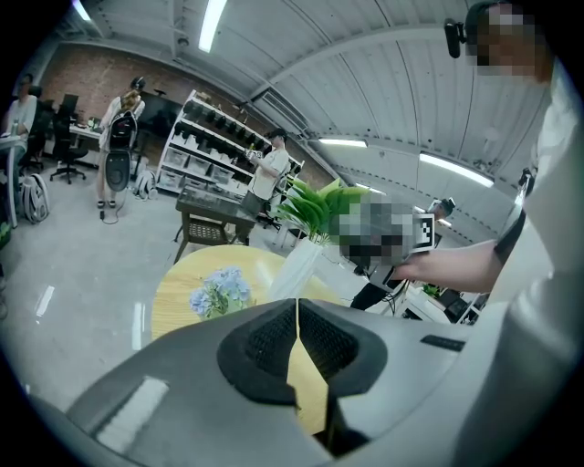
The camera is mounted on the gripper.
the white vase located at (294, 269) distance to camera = 0.3m
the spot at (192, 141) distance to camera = 1.9m
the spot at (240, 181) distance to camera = 2.9m
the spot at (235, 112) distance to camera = 2.2m
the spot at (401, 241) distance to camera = 0.2m
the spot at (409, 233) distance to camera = 0.2m
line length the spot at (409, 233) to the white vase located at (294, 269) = 0.2m
